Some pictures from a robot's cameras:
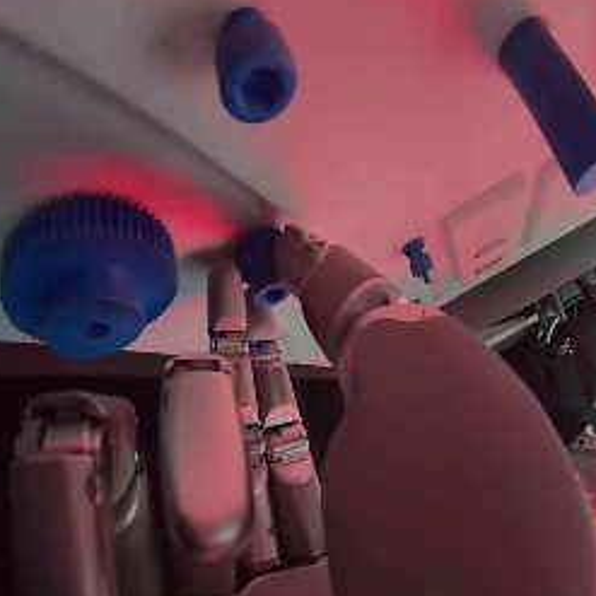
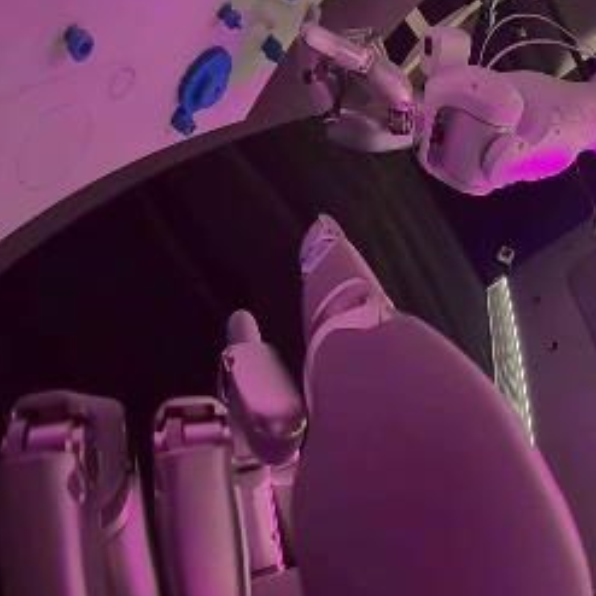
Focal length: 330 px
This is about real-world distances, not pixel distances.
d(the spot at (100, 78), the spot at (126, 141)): 0.083 metres
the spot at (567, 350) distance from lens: 1.505 metres
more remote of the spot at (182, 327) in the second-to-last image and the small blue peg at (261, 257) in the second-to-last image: the spot at (182, 327) in the second-to-last image
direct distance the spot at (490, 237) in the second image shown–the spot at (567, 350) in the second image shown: 1.389 metres
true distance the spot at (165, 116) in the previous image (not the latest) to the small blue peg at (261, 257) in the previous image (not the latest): 0.063 metres
